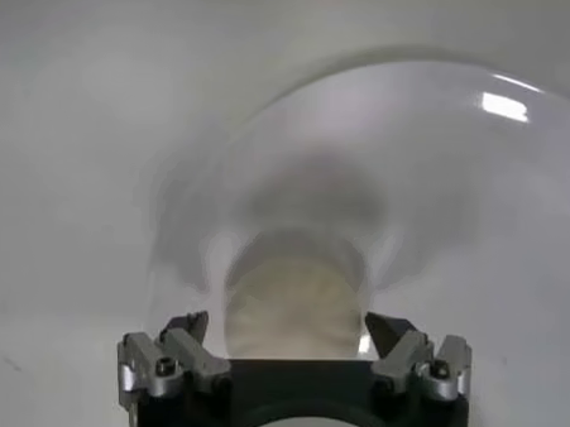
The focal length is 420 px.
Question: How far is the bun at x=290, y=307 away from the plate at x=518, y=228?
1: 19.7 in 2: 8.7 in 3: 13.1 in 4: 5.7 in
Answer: 4: 5.7 in

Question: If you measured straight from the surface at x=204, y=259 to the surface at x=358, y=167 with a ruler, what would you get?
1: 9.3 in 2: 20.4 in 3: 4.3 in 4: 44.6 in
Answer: 3: 4.3 in

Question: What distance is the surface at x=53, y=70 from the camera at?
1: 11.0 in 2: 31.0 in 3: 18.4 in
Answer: 1: 11.0 in

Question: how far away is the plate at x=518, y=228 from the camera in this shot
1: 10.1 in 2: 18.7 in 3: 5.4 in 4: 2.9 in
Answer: 1: 10.1 in

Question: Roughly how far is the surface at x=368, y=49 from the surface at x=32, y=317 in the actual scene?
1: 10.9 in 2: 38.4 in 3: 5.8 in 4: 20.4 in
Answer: 1: 10.9 in

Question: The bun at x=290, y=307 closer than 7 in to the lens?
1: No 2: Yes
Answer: 1: No

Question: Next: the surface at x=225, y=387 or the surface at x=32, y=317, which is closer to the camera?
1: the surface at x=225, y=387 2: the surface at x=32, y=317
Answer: 1: the surface at x=225, y=387

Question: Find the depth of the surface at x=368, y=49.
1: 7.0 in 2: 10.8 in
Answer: 2: 10.8 in

